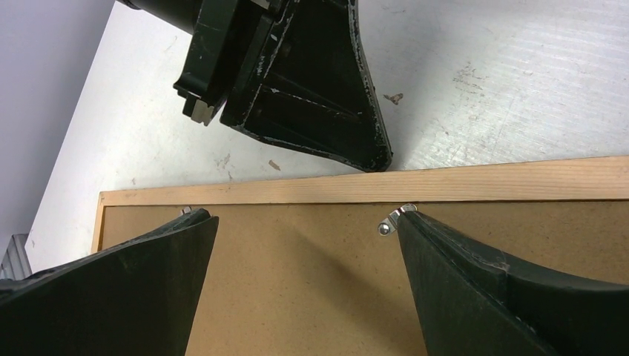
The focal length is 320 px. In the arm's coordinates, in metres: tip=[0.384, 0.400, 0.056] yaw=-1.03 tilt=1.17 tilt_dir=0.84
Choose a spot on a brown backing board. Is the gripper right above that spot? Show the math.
Brown backing board: pixel (304, 297)
Where the gripper would land: (340, 221)
Gap right in the image ≈ -0.025 m
Gap up in the image ≈ -0.042 m
Image right, in the arm's axes = (cos(yaw), sin(yaw)) = (cos(-1.03), sin(-1.03)) = (0.515, -0.857)
Image up, in the arm's axes = (-sin(yaw), cos(yaw)) = (0.857, 0.515)
Move = gap right · image right + gap up · image up = -0.025 · (0.515, -0.857) + (-0.042) · (0.857, 0.515) = (-0.049, 0.000) m
New position = tip + move = (0.384, 0.400) + (-0.049, 0.000) = (0.335, 0.400) m
Distance to move = √((-0.049)² + 0.000²) = 0.049 m
Lined up (within 0.02 m)? 0.049 ≥ 0.02, so no
